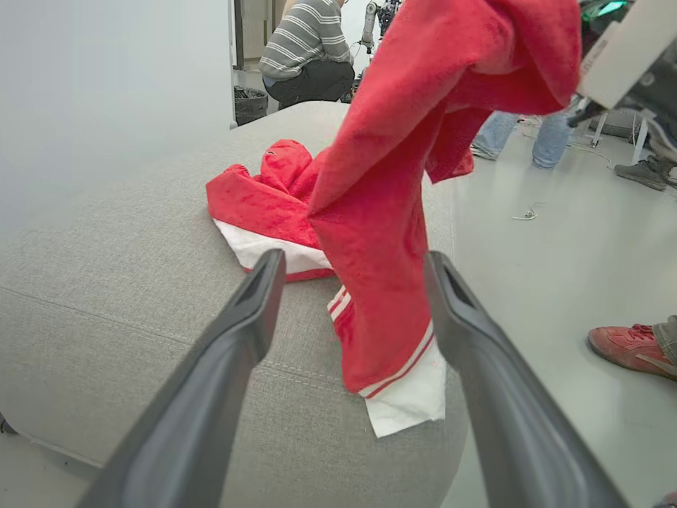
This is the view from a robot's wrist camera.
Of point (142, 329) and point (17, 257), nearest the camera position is point (142, 329).
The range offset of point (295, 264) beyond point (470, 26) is 185 mm.
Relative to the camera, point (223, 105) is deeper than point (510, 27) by 1068 mm.
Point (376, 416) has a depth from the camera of 276 mm.
